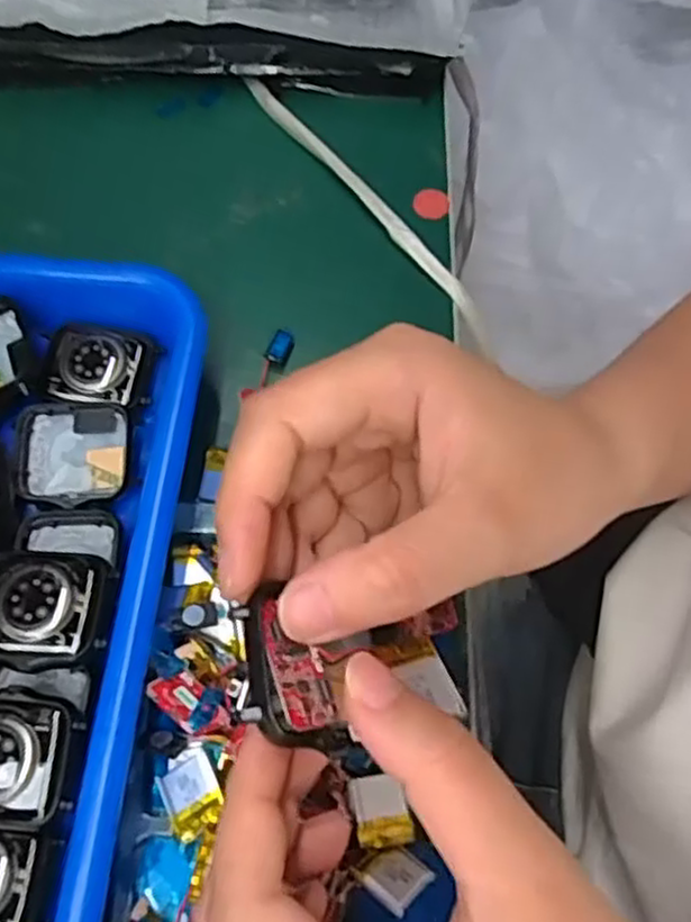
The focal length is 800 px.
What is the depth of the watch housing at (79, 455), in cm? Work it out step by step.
Opposite edges: (17, 454), (128, 454)
Actual size ≈ 4.0 cm
Apparent size = 128 - 17 = 111 px
Distance from the camera = focal length · actual size / apparent size = 800 · 4.0 / 111 = 28.8 cm
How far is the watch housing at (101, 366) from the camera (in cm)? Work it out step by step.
Opposite edges: (47, 357), (151, 374)
Actual size ≈ 4.0 cm
Apparent size = √((151 - 47)² + (374 - 357)²) = 105 px
Distance from the camera = focal length · actual size / apparent size = 800 · 4.0 / 105 = 30.5 cm
